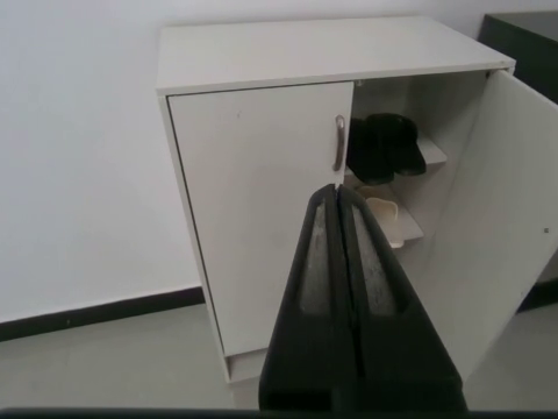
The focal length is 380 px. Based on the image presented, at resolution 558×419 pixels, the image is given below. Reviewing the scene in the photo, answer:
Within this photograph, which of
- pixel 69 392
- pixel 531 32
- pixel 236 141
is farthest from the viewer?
pixel 69 392

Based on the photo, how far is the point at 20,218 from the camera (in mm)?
713

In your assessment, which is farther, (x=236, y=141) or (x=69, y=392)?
(x=69, y=392)

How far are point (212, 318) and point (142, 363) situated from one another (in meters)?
0.339

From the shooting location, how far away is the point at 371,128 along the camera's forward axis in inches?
24.73

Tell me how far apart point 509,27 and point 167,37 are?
0.529m

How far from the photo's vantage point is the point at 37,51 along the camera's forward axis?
55.8 centimetres

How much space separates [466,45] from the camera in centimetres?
48.0

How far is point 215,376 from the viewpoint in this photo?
2.682 feet

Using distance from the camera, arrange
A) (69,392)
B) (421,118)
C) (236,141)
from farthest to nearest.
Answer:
(69,392)
(421,118)
(236,141)

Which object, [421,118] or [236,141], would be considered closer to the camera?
[236,141]

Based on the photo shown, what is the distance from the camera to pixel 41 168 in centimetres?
66.2

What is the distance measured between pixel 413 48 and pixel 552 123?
0.188m

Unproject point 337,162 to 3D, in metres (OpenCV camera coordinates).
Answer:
(0.073, -0.059, 0.472)

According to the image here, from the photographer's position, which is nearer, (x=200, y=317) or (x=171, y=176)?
(x=171, y=176)

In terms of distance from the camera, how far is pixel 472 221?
0.573 meters

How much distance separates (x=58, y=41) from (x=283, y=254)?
0.433 metres

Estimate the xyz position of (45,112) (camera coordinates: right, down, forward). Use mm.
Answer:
(-355, -148, 609)

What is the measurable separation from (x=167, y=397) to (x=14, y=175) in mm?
504

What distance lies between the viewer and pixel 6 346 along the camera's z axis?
881 millimetres

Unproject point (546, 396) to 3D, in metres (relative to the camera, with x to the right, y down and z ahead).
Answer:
(0.579, 0.404, 0.775)

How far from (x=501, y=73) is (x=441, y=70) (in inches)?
3.55

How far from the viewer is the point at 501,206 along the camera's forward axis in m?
0.521
